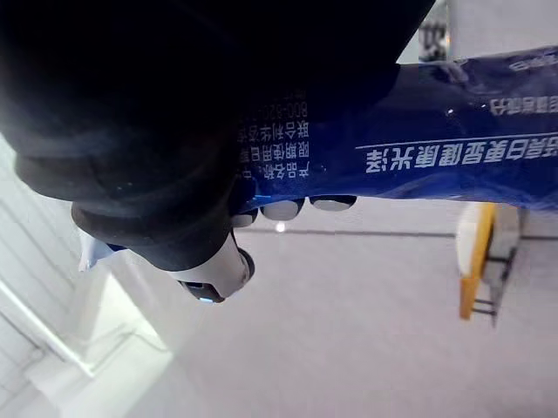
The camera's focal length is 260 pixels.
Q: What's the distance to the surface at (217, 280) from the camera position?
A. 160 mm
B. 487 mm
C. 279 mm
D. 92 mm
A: D. 92 mm
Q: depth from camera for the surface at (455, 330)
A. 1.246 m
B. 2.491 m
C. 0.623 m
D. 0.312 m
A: C. 0.623 m
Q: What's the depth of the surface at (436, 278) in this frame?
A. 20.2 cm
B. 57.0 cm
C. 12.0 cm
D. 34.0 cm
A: B. 57.0 cm
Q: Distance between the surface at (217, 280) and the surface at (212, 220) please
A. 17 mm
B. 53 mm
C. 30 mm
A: C. 30 mm
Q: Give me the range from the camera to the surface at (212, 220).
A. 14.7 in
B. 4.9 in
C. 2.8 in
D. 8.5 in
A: C. 2.8 in
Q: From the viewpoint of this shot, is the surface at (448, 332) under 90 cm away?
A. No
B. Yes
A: B. Yes
